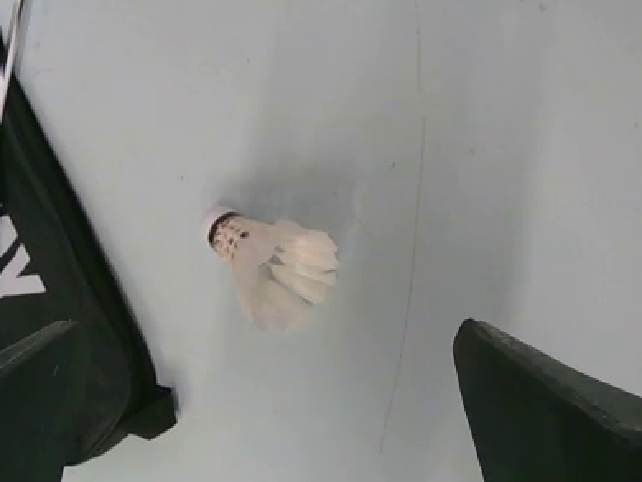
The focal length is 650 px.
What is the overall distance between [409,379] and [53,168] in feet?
0.94

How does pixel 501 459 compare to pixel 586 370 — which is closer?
pixel 501 459

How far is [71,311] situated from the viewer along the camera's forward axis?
41.6 cm

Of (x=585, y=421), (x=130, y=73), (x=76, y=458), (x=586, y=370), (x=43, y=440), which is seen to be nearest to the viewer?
(x=585, y=421)

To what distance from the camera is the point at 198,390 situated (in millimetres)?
391

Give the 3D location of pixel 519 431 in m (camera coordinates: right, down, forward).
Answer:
(0.035, 0.034, 0.114)

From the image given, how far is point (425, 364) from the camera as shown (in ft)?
1.15

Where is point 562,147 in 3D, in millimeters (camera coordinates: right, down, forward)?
(124, -48, 345)

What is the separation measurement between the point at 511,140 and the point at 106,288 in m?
0.26

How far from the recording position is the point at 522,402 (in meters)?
0.11

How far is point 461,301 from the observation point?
1.143ft

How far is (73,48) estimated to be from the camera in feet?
1.54

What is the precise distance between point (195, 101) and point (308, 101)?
0.08 meters

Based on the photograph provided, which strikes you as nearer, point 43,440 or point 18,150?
point 43,440

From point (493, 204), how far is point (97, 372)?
0.848 ft

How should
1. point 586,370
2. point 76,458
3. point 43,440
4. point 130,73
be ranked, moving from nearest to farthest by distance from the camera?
1. point 43,440
2. point 586,370
3. point 76,458
4. point 130,73

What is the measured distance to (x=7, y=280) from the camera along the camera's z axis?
0.44 m

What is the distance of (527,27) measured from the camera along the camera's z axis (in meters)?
0.36

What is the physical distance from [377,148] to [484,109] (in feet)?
0.20

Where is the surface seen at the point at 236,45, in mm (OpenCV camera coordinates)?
(-56, -127, 421)

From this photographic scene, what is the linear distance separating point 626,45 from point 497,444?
11.25 inches

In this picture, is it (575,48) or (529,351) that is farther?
(575,48)

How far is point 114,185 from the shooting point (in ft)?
1.43
